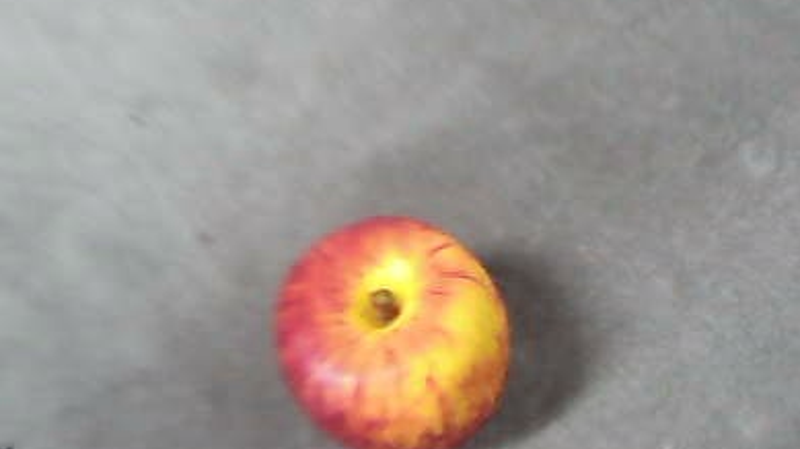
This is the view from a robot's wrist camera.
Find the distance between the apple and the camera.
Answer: about 25.7 cm
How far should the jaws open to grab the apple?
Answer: about 6.6 cm
